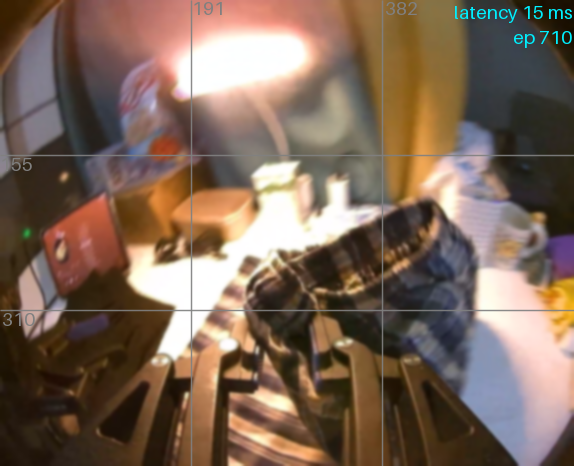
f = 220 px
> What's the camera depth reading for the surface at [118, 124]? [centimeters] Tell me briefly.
42 cm from the camera.
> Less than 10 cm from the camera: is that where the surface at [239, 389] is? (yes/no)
yes
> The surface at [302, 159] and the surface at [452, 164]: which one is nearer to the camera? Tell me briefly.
The surface at [452, 164], it seems.
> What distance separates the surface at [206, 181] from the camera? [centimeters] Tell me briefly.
Approximately 51 cm.
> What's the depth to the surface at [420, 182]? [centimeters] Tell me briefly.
Depth: 30 cm.
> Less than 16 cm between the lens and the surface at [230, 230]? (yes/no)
no
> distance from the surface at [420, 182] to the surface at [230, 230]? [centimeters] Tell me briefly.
Just about 34 cm.
